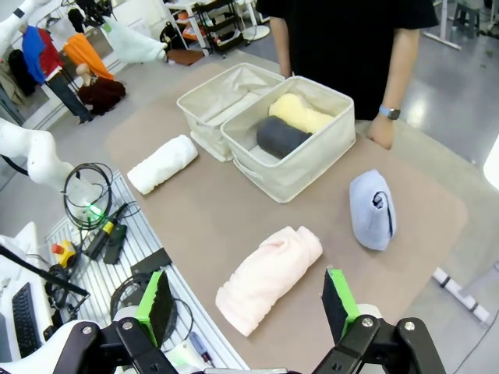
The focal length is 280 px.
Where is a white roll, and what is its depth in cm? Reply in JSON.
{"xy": [174, 155], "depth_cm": 78.7}
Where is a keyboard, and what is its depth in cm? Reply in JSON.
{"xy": [25, 321], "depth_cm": 71.6}
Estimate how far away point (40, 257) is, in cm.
95.4
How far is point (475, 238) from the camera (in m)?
1.273
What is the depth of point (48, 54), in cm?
245.6
